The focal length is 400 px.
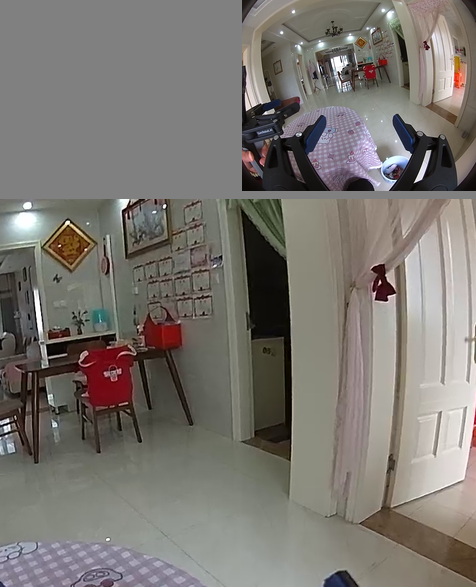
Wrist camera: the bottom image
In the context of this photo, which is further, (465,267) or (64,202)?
(64,202)

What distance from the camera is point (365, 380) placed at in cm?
169.3

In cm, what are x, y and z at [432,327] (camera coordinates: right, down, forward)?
(102.6, -37.6, 188.5)

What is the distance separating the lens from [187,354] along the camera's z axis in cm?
339.3

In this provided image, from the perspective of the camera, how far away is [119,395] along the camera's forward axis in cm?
290.4

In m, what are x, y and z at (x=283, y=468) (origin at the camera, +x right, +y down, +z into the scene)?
(0.295, 0.475, 2.508)

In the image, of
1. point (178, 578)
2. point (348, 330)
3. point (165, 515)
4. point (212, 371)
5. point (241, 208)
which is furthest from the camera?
point (212, 371)

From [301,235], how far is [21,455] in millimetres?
2590

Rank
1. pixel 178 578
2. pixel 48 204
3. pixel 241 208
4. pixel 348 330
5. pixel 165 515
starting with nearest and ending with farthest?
pixel 178 578 → pixel 348 330 → pixel 165 515 → pixel 241 208 → pixel 48 204

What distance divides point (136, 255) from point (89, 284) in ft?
3.13

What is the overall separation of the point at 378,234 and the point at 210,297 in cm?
169.7

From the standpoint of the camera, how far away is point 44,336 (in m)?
4.13

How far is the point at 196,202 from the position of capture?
2919 mm

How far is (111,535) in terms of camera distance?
171.7cm

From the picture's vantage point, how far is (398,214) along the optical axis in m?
1.50

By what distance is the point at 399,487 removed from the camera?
1978 millimetres

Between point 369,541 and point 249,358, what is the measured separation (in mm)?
1713

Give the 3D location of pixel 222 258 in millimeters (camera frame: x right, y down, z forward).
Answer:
(-86, -1000, 2820)

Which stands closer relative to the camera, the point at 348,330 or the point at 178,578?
the point at 178,578

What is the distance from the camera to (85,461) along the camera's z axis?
2.68 metres

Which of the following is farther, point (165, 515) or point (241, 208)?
point (241, 208)

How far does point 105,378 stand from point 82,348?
61.29 inches

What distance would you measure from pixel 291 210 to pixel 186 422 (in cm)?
223.0
